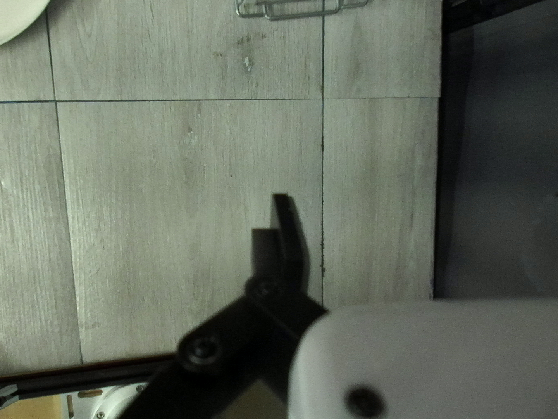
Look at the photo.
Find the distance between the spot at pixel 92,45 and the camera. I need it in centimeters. 43.2 cm
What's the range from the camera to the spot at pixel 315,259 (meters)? 0.550 m
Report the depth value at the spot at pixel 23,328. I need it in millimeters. 458 mm
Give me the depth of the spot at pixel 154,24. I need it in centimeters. 44.7 cm
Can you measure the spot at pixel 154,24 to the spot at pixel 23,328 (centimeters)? 37.5 cm
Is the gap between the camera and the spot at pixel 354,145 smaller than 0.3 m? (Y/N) N
